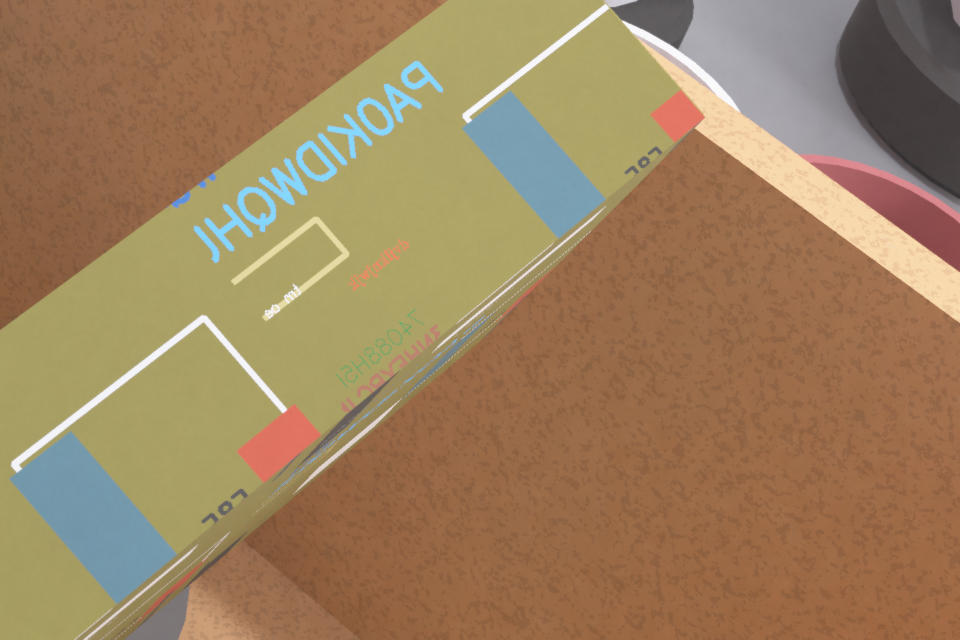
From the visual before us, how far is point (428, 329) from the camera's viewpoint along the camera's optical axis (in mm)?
338

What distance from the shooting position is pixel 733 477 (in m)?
0.487

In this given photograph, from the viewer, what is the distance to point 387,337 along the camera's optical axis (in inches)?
13.20

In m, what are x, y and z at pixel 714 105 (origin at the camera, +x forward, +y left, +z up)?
(0.467, -0.043, 0.040)

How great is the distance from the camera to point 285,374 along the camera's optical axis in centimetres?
32.9

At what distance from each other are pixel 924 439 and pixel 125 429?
0.187m

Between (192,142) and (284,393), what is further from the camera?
(192,142)

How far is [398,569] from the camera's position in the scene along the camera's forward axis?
0.553m

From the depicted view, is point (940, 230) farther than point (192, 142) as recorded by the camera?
Yes

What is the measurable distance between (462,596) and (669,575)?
5.7 cm

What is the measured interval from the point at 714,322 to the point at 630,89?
0.392 ft

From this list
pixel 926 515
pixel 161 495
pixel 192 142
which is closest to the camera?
pixel 161 495

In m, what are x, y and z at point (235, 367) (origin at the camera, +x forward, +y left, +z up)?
(0.326, 0.032, -0.006)

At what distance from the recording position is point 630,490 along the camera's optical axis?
50.4 centimetres

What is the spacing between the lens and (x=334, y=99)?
345 millimetres

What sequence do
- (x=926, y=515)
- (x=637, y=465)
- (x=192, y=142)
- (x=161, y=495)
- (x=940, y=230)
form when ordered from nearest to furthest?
(x=161, y=495)
(x=926, y=515)
(x=637, y=465)
(x=192, y=142)
(x=940, y=230)

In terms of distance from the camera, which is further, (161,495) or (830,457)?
(830,457)

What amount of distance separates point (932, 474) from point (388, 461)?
5.16 inches

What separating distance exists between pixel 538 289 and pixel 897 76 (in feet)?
1.033

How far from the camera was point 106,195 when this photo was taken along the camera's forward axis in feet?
1.835

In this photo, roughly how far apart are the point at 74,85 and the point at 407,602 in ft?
0.443

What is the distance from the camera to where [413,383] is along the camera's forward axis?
15.58 inches

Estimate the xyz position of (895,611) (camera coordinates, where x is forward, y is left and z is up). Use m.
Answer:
(0.477, -0.079, -0.055)
